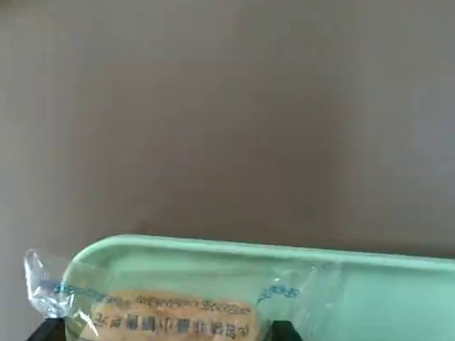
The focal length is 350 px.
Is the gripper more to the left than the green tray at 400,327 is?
Yes
